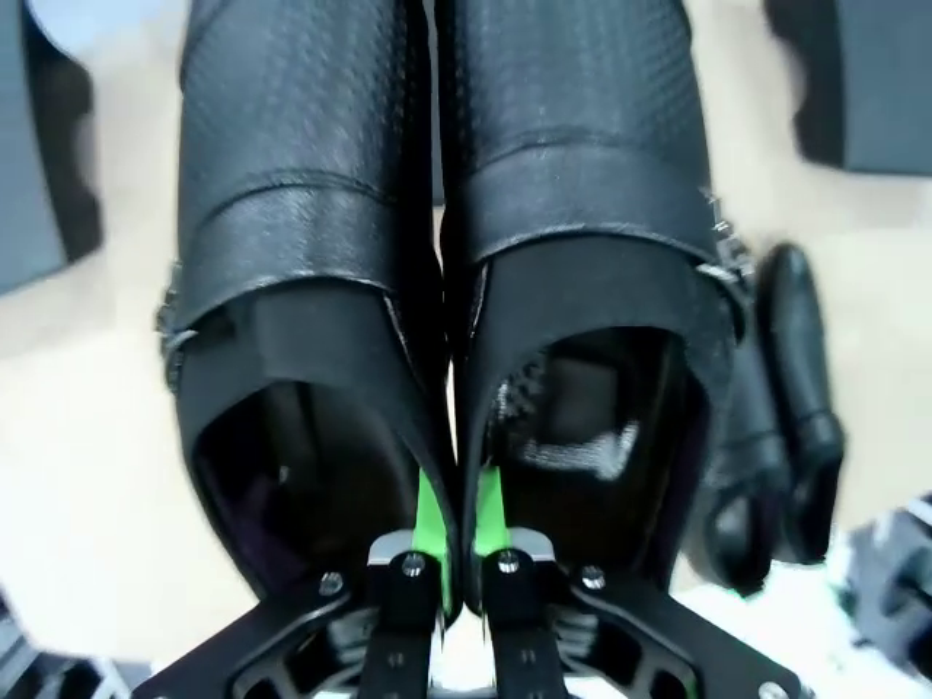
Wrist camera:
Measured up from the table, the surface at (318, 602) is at 30.0 cm.
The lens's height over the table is 38.6 cm.
